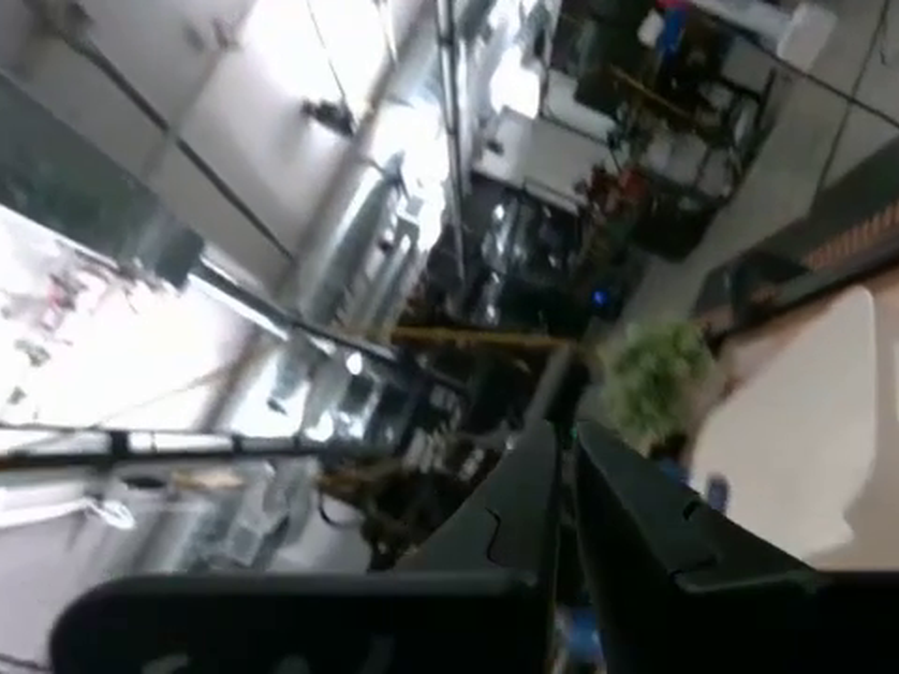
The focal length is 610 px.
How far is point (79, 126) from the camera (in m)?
2.518
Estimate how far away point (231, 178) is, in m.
3.543
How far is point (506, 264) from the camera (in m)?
5.215
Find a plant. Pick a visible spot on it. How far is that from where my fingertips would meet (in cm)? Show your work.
Where the fingertips would meet: pixel (571, 444), depth ≈ 10.9 cm
Plant: pixel (660, 362), depth ≈ 65.0 cm
Forward = object depth - fingertip depth = 65.0 - 10.9 = 54.1 cm
Right of the fingertips ≈ 14.8 cm
Down from the fingertips ≈ 0.4 cm
Straight-line distance = √(forward² + right² + down²) = √(54.1² + 14.8² + 0.4²) = 56.1 cm
